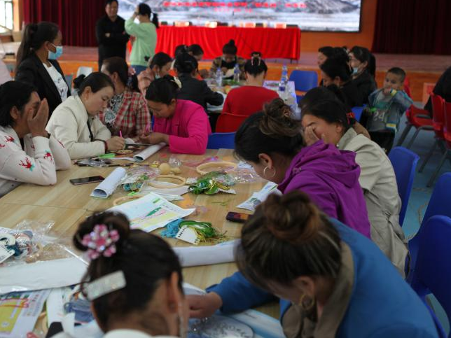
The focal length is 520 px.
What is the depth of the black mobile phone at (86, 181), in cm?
248.2
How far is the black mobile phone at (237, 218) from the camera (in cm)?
199.8
